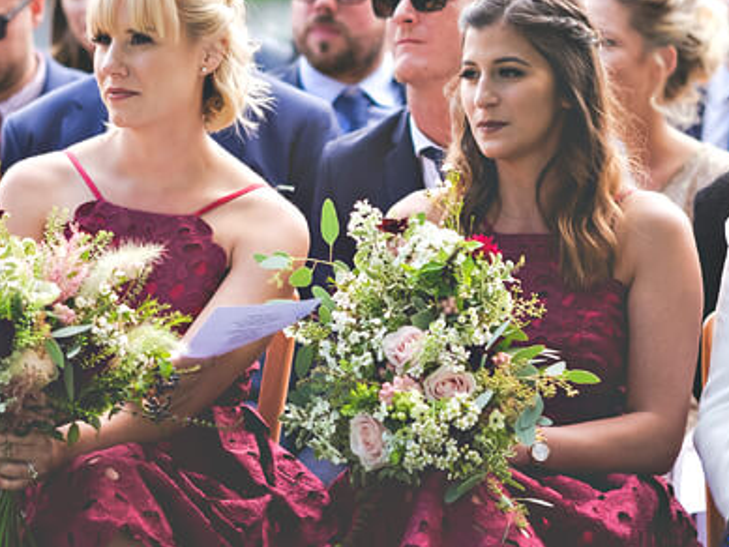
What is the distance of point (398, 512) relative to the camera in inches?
292

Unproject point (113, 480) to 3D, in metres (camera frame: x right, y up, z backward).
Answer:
(-0.49, -0.41, -7.40)

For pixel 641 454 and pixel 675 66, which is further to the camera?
pixel 675 66

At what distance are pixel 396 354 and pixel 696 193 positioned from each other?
277 centimetres

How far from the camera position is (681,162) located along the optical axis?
34.0ft

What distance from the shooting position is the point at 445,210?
8065 mm

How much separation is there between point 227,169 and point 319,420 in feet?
4.10

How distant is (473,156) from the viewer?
8559 mm

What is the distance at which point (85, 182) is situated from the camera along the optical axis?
27.4 feet

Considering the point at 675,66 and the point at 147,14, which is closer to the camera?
the point at 147,14

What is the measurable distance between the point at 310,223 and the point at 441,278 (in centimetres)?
245

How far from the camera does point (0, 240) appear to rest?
23.2 ft

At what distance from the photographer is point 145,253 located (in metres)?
7.27

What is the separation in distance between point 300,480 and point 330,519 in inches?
12.4

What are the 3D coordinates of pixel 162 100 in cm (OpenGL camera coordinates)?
(-45, 38, -830)

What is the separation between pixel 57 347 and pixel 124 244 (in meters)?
1.07

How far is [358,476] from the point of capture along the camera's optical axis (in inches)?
295

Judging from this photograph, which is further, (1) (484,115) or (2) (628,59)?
(2) (628,59)

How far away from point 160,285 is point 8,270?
1178 millimetres

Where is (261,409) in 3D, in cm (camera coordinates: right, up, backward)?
(-24, -31, -871)

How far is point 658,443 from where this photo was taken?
7913 mm
